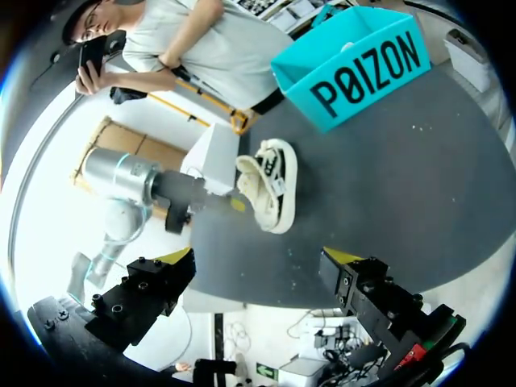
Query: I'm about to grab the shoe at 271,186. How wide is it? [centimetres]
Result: Around 14.4 centimetres, I'd say.
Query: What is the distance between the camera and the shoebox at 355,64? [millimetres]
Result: Roughly 226 millimetres.
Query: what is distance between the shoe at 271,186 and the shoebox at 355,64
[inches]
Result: I get 12.7 inches.
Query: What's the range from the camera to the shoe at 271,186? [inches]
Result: The shoe at 271,186 sits about 14.4 inches away.
